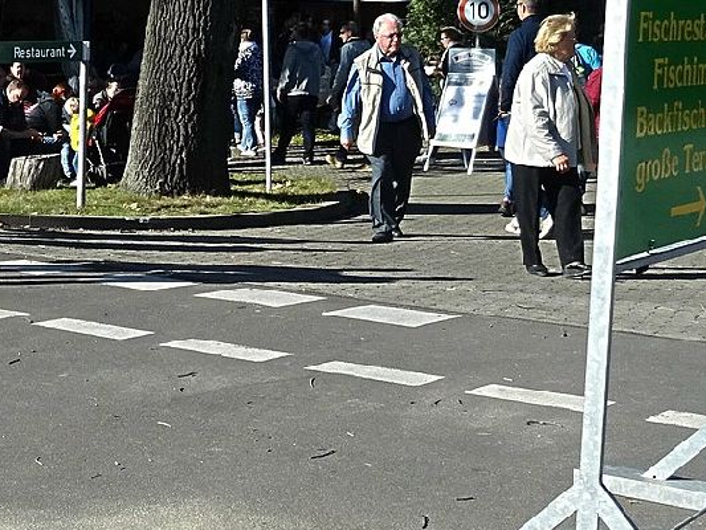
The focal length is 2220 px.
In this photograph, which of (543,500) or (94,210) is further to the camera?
(94,210)

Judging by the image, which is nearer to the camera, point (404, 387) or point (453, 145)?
point (404, 387)

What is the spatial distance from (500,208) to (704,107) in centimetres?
1079

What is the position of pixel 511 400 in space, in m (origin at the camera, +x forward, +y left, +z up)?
(7.26, -0.51, -0.44)

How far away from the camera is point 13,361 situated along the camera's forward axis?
7931 millimetres

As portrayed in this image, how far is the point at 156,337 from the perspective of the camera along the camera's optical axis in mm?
8584

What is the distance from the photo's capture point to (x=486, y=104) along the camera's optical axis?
44.6 feet

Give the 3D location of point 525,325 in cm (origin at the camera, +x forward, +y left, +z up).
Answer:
(920, -70, -25)

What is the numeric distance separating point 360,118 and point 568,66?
2.91 metres

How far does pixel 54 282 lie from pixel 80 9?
1280 centimetres

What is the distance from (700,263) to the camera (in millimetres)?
11846

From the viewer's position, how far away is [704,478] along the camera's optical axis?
6130mm

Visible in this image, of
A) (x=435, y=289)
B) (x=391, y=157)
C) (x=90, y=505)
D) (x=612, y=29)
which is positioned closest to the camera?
(x=612, y=29)

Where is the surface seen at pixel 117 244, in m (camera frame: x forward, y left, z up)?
(12.65, 1.35, 0.12)

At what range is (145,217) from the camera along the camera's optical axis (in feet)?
45.7

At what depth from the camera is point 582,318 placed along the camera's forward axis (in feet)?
31.2

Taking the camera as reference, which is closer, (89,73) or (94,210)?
(94,210)

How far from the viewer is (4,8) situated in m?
22.2

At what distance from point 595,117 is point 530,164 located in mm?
550

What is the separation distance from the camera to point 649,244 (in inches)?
191

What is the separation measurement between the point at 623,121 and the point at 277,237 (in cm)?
897

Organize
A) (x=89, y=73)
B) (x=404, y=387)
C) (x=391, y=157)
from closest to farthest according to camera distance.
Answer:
(x=404, y=387) < (x=391, y=157) < (x=89, y=73)

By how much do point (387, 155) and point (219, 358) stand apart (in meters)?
5.24
